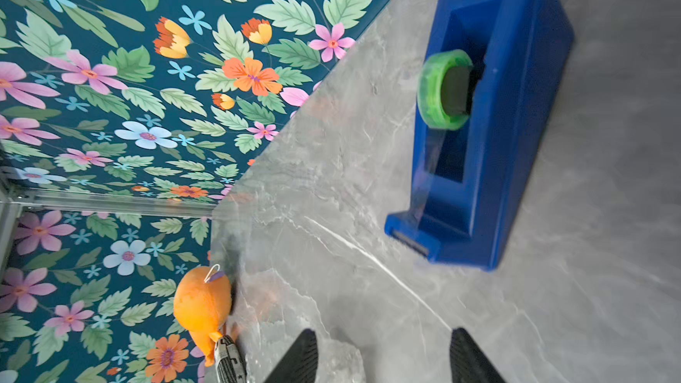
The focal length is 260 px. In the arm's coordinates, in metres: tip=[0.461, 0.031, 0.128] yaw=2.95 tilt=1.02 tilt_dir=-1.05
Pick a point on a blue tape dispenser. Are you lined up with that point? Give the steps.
Blue tape dispenser: pixel (494, 129)
Spot straight below the gripper: (504, 308)
Offset right in the image ≈ 0.029 m (as if seen from straight overhead; perspective puts the point's pixel left of the landing spot)
Offset up in the image ≈ 0.089 m
Image right, in the arm's axes = (cos(yaw), sin(yaw)) = (cos(2.95), sin(2.95)) = (-0.982, 0.190)
Image up, in the arm's axes = (-sin(yaw), cos(yaw)) = (-0.190, -0.982)
Move = offset right × image right + offset up × image up = 0.029 × (-0.982, 0.190) + 0.089 × (-0.190, -0.982) = (-0.045, -0.082) m
Goal = tip + move = (0.461, 0.031) + (-0.045, -0.082) = (0.416, -0.051) m
Distance to move = √((-0.045)² + (-0.082)²) = 0.094 m
Lined up (within 0.02 m)? 0.094 ≥ 0.02, so no
